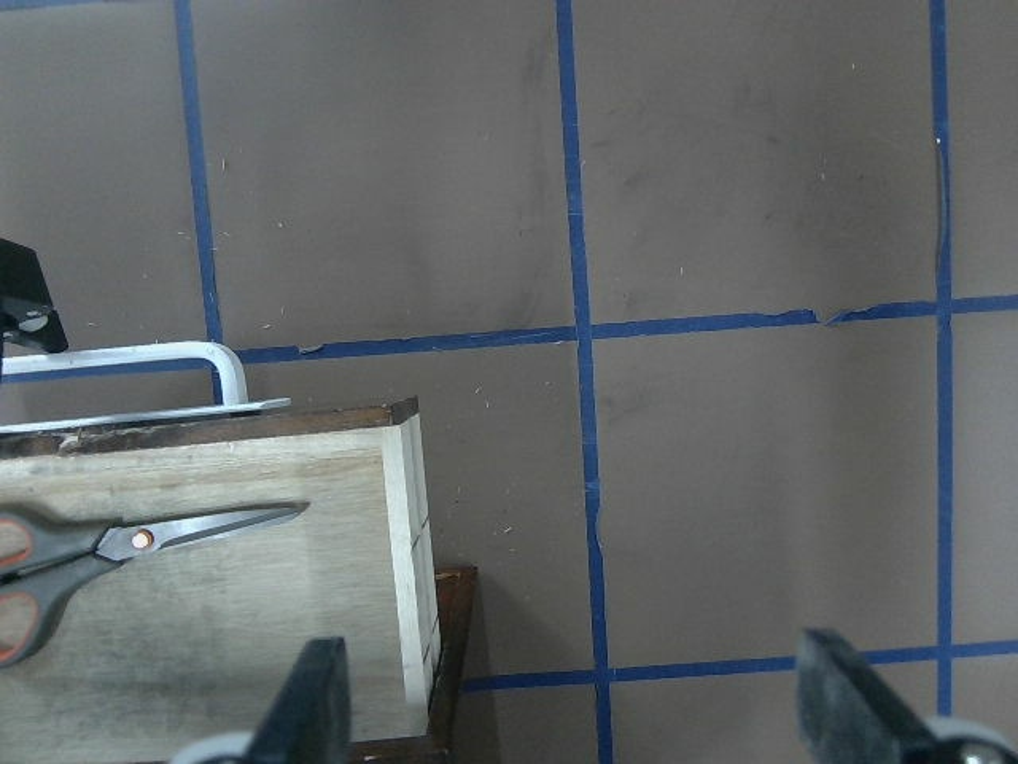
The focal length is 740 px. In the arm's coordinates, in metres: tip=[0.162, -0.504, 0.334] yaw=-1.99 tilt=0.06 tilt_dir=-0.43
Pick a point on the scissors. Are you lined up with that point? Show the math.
Scissors: at (54, 557)
Going straight down, the gripper lands at: (535, 451)
Error right in the picture ≈ -0.243 m
Error up in the picture ≈ -0.030 m
Picture right, in the arm's axes = (cos(yaw), sin(yaw)) = (cos(-1.99), sin(-1.99)) = (-0.407, -0.913)
Picture up, in the arm's axes = (-sin(yaw), cos(yaw)) = (0.913, -0.407)
Move = error right * picture right + error up * picture up = -0.243 * (-0.407, -0.913) + (-0.030) * (0.913, -0.407) = (0.072, 0.234) m
Goal = tip + move = (0.162, -0.504) + (0.072, 0.234) = (0.234, -0.270) m
Length of the move = sqrt(0.072^2 + 0.234^2) = 0.245 m
Lined up (within 0.02 m)? 0.245 >= 0.02, so no
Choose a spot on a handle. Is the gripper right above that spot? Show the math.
Handle: at (34, 600)
Going straight down, the gripper lands at: (535, 451)
Error right in the picture ≈ -0.255 m
Error up in the picture ≈ -0.052 m
Picture right, in the arm's axes = (cos(yaw), sin(yaw)) = (cos(-1.99), sin(-1.99)) = (-0.407, -0.913)
Picture up, in the arm's axes = (-sin(yaw), cos(yaw)) = (0.913, -0.407)
Move = error right * picture right + error up * picture up = -0.255 * (-0.407, -0.913) + (-0.052) * (0.913, -0.407) = (0.056, 0.254) m
Goal = tip + move = (0.162, -0.504) + (0.056, 0.254) = (0.218, -0.250) m
Length of the move = sqrt(0.056^2 + 0.254^2) = 0.260 m
Lined up (within 0.02 m)? 0.260 >= 0.02, so no
